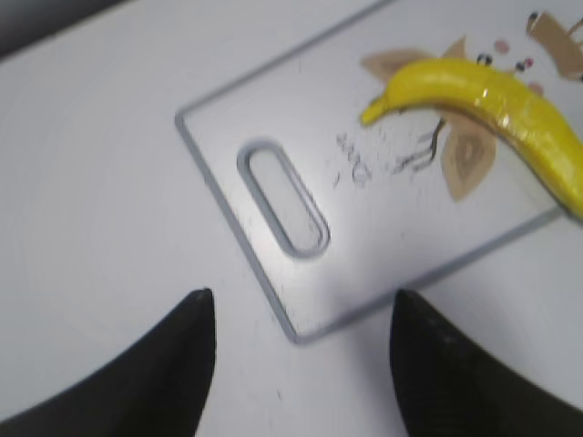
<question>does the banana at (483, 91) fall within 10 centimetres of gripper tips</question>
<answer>no</answer>
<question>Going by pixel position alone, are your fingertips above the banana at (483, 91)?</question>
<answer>no</answer>
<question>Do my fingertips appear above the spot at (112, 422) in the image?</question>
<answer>yes</answer>
